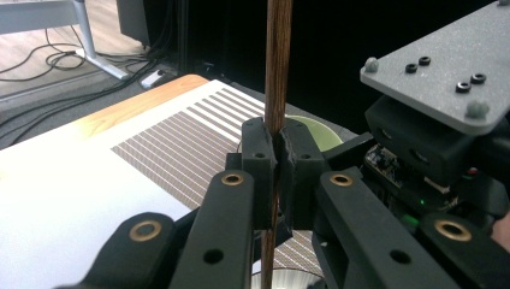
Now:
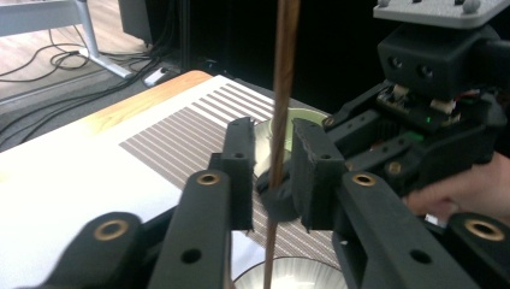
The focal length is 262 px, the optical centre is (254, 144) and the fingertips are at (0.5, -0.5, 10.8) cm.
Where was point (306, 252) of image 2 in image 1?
[299, 263]
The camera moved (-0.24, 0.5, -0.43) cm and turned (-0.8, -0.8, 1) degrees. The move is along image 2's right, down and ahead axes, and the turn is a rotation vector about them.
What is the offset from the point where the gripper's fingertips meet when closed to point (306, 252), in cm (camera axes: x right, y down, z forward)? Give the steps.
In image 1: (299, 263)
Lens distortion: small
Corrected for the turn = (299, 263) rotated by (0.8, 0.8, -1) degrees = (305, 258)
Parallax in y = 258 − 252 = 6 px, too small to triangulate
Estimated depth ≈ 31.9 cm
Right of the camera = (x − centre x) × depth ÷ focal length = (306 − 254) × 31.9 ÷ 262 = 6.3 cm
Down from the camera = (y − centre y) × depth ÷ focal length = (252 − 144) × 31.9 ÷ 262 = 13.1 cm
Offset = (right, down, depth) − fingertips = (6.3, 13.1, 31.9) − (0.5, -0.5, 10.8) = (5.8, 13.6, 21.1) cm
Between the fingers? no
